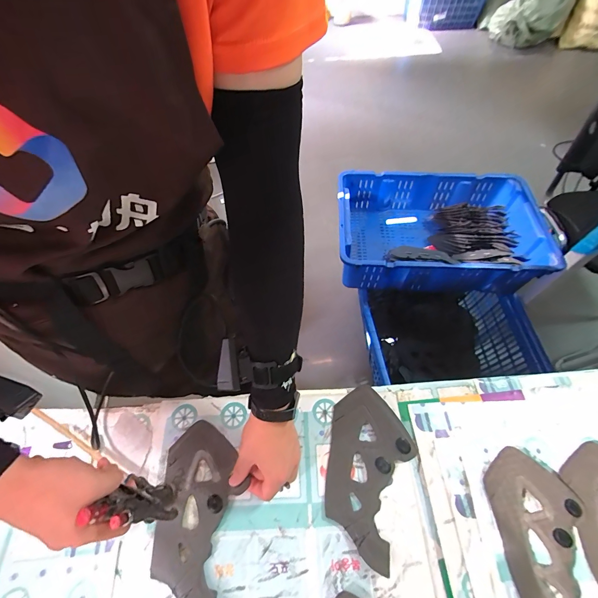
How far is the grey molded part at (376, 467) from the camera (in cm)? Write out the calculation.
Opposite edges: (381, 398), (364, 562)
Physical size ≈ 24.3 cm
Size in the image = √((381 − 364)² + (562 − 398)²) = 165 px
Focal length ≈ 310 px
Distance from the camera = focal length × physical size ÷ size in the image = 310 × 24.3 ÷ 165 = 45.7 cm
